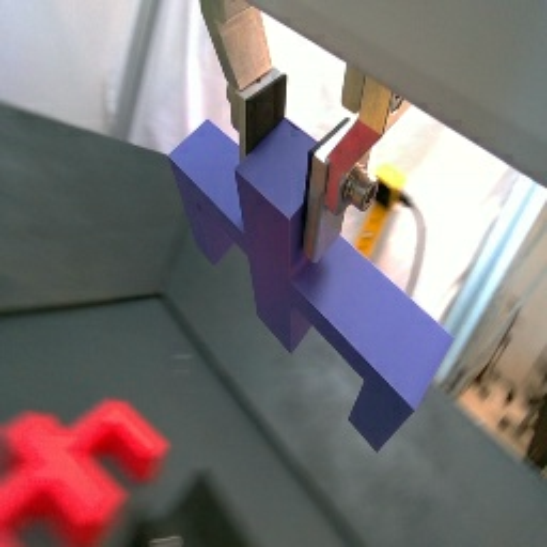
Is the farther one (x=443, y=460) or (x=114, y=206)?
(x=114, y=206)

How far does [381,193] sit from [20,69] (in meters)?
0.888

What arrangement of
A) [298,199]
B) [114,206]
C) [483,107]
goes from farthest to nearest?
[114,206]
[298,199]
[483,107]

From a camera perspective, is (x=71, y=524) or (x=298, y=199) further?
(x=71, y=524)

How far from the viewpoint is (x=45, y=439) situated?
296mm

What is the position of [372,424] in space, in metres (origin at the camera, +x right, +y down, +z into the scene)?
(0.054, 0.056, 0.169)

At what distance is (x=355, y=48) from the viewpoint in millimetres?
74

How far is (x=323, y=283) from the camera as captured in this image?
5.88 inches

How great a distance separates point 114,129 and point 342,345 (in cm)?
102.9

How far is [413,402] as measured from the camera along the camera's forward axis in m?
0.128

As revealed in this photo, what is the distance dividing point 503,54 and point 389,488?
1.502 ft

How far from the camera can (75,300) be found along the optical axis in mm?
477

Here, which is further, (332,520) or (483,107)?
(332,520)

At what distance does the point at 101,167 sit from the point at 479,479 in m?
0.633

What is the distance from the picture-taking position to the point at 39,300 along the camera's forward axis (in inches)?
17.25

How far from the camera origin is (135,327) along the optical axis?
515 mm

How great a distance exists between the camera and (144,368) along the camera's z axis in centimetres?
46.2

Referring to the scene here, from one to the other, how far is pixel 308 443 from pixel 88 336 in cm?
32.3

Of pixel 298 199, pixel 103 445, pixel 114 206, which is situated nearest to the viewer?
pixel 298 199

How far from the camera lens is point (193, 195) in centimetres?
19.3

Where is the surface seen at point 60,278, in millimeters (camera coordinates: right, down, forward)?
(-288, 3, 463)

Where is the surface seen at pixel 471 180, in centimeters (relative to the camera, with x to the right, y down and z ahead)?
(31.2, -11.0, 50.8)

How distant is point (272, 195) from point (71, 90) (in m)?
1.022
